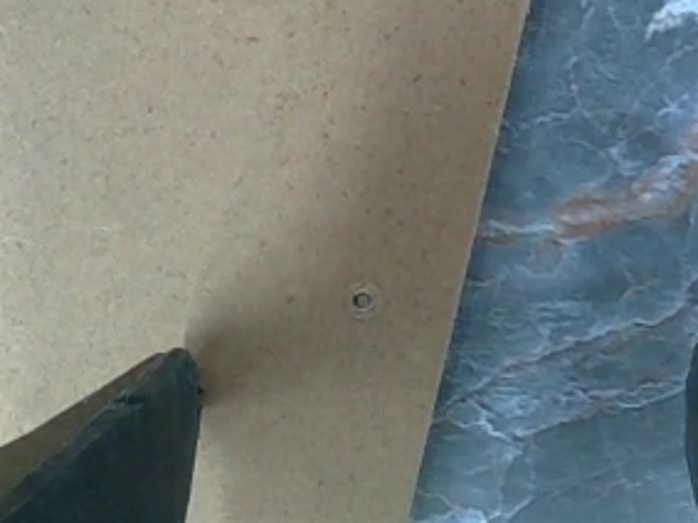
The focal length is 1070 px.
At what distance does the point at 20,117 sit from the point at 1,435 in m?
0.049

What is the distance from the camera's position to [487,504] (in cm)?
16.1

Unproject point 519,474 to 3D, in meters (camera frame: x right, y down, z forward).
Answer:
(0.026, 0.032, 0.160)

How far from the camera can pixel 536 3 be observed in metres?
0.142

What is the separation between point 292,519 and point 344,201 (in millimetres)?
50

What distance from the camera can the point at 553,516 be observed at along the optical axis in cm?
16.1

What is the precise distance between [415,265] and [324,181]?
0.058 ft

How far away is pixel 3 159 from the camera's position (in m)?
0.155

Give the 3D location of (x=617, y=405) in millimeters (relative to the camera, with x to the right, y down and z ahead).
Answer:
(40, 21, 155)

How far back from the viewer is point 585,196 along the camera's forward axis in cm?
14.8

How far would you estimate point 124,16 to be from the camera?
0.148 meters

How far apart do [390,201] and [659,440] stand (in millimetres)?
54

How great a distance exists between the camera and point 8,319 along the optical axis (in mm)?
161

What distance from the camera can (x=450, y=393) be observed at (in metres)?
0.158

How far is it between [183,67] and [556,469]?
3.14 inches

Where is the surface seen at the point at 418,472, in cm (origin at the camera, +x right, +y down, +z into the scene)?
(1.1, 3.2, 16.1)

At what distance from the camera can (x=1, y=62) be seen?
0.151 m

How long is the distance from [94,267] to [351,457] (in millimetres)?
47
